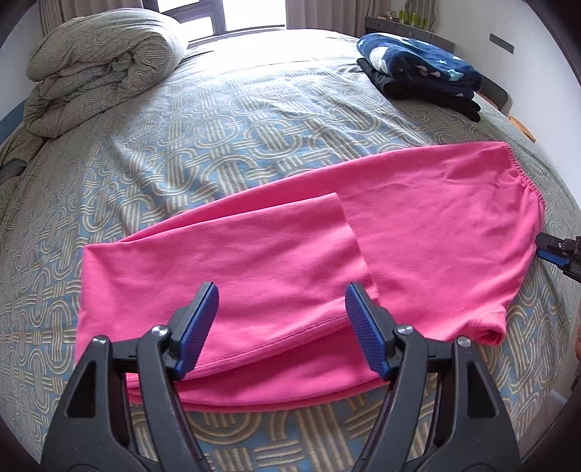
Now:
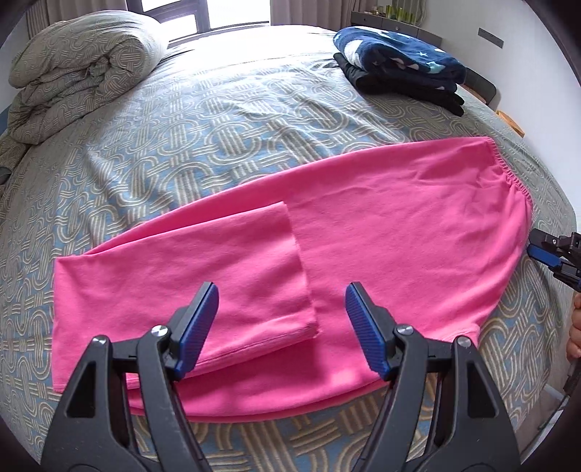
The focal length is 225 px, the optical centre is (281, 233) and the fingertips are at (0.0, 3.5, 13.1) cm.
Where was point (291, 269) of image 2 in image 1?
[350, 253]
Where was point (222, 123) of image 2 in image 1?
[259, 120]
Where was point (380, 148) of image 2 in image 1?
[412, 149]
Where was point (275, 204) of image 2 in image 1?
[329, 194]
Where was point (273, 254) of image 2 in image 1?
[331, 240]
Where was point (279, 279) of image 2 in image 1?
[339, 262]
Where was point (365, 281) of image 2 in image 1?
[411, 266]
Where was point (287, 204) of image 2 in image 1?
[339, 195]
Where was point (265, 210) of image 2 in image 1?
[320, 199]
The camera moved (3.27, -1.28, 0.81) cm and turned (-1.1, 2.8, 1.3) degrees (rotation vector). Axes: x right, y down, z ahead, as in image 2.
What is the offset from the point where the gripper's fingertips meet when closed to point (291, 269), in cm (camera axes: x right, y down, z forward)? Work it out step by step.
In image 1: (350, 253)
Lens distortion: small
Corrected for the turn = (350, 253) rotated by (1.1, -2.8, -1.3) degrees = (338, 247)
Shift in x = 338 - 291 = 47 px
Pixels from centre = 338 - 281 = 57 px
Depth = (focal length * move right - pixels from centre * move ahead) / shift = (225 * 3.27 - 57 * 0.81) / 47 = (735.75 - 46.17) / 47 = 689.58 / 47 = 14.7 cm
Right of the camera = (x - centre x) * depth / focal length = (291 - 281) * 14.7 / 225 = 0.7 cm
Down from the camera = (y - centre y) * depth / focal length = (269 - 233) * 14.7 / 225 = 2.4 cm
From the fingertips = (right, down, depth) - fingertips = (0.7, 2.4, 14.7) - (0.0, 3.5, 13.1) = (0.7, -1.1, 1.6) cm
Between the fingers? no
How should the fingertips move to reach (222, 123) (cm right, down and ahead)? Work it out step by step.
In image 1: (259, 120)
Lens distortion: too large to triangulate
Estimated depth ~ 27.1 cm
Right of the camera ~ -8.0 cm
Down from the camera ~ -14.9 cm
From the fingertips = (right, down, depth) - fingertips = (-8.0, -14.9, 27.1) - (0.0, 3.5, 13.1) = (-8.0, -18.4, 14.0) cm
Between the fingers? no
